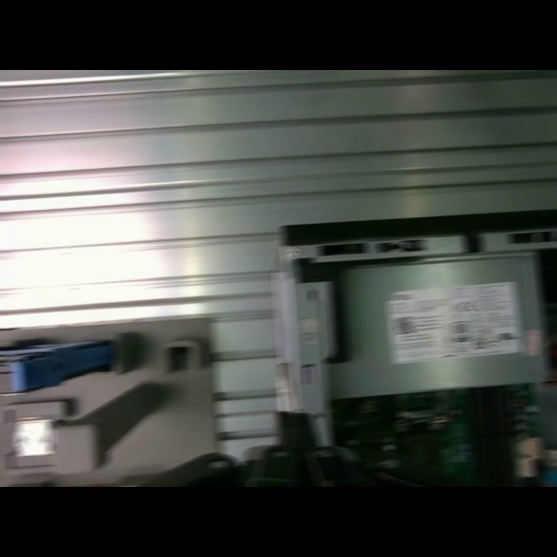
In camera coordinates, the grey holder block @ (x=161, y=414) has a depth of 35.5 cm.
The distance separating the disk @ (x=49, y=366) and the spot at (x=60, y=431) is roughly 4.1 cm.
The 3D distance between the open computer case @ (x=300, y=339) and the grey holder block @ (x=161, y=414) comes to 22.5 cm.
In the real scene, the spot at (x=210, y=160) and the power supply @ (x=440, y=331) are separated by 28.2 cm, point to point.
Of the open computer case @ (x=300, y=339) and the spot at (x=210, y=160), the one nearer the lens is the open computer case @ (x=300, y=339).
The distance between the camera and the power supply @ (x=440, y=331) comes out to 21.9 cm.
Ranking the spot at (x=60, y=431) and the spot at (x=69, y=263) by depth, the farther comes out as the spot at (x=69, y=263).
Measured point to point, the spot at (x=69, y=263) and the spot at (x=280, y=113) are 26.9 cm apart.
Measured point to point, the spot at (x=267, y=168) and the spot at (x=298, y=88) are 9.3 cm apart.
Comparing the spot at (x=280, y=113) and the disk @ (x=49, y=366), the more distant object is the spot at (x=280, y=113).
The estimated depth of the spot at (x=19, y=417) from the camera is 33.8 cm.
